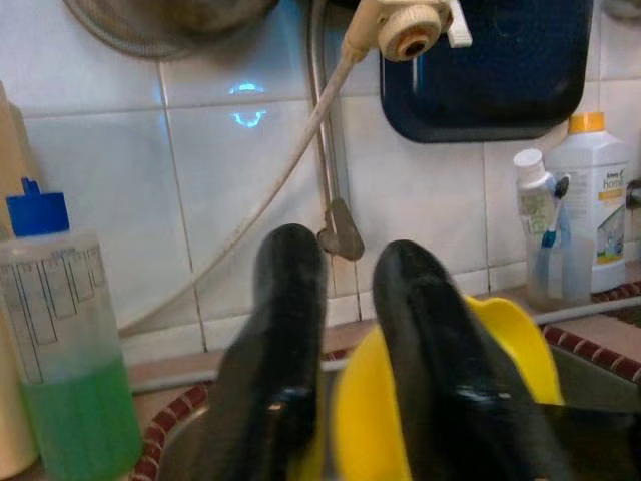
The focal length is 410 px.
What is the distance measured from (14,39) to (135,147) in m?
0.143

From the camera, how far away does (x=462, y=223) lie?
52.8 cm

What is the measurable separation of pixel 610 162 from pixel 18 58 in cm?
65.0

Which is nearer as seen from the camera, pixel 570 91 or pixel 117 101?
pixel 117 101

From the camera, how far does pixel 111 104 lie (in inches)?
16.09

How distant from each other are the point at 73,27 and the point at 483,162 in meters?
0.487

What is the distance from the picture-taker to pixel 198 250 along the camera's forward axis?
17.40 inches

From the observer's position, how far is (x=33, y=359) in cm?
24.7

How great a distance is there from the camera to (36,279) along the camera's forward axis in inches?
9.43

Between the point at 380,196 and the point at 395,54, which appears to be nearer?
the point at 395,54

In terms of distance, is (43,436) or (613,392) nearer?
(43,436)

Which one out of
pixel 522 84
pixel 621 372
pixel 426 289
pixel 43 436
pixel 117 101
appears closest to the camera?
pixel 426 289

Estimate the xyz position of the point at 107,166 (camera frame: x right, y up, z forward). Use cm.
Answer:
(-22.2, 7.5, 41.0)

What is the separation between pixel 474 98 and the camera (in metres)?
0.464

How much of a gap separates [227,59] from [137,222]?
200 millimetres

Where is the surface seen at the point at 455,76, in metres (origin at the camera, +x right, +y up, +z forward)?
(0.147, 0.184, 0.451)

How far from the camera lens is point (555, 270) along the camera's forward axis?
44.7cm

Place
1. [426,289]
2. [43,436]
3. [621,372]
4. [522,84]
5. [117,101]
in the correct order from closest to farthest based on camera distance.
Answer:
1. [426,289]
2. [43,436]
3. [621,372]
4. [117,101]
5. [522,84]

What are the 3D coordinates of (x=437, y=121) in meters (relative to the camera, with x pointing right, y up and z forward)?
(0.130, 0.136, 0.464)

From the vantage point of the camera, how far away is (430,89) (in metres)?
0.448

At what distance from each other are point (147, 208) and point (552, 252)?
0.445 m

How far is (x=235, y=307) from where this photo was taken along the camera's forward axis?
0.460 meters

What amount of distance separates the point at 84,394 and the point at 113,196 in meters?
0.221
